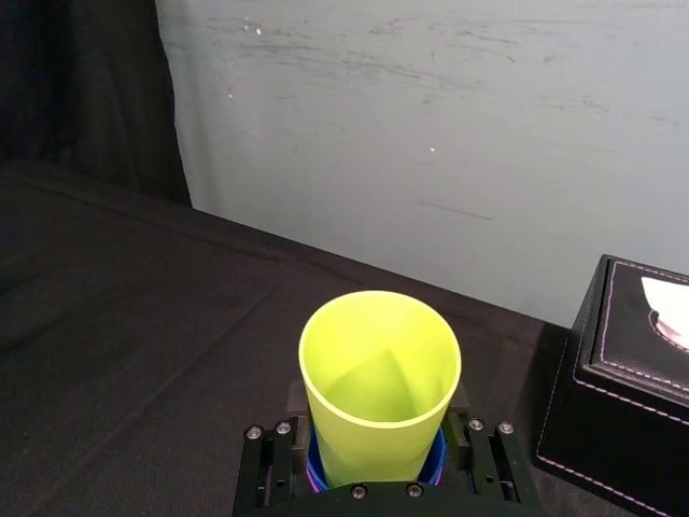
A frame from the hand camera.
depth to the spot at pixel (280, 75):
703 mm
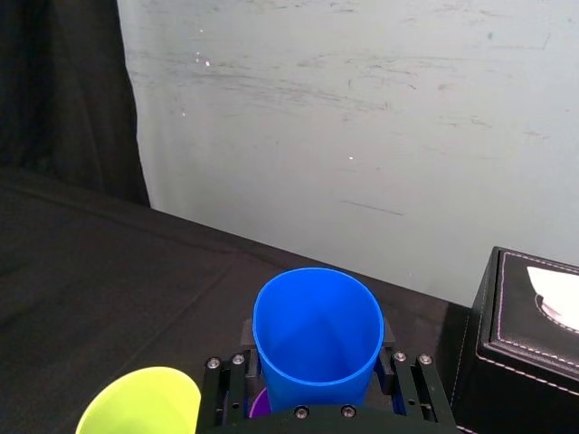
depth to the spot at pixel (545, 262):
286 mm
